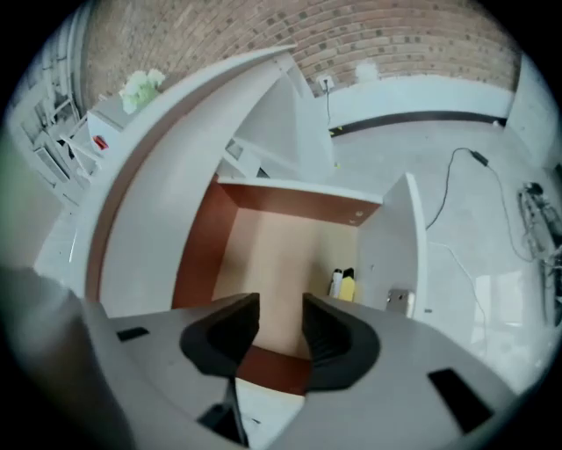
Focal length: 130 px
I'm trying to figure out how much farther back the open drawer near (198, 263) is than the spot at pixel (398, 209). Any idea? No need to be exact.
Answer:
6cm.
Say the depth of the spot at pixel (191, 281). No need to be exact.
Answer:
18cm.
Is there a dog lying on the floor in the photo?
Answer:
No, there is no dog on the floor.
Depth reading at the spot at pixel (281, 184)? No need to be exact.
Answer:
19cm.
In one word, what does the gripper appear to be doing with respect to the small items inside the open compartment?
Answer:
Reaching
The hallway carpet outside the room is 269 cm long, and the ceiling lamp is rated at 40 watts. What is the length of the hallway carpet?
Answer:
269 cm
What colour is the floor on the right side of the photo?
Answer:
Light grey or white
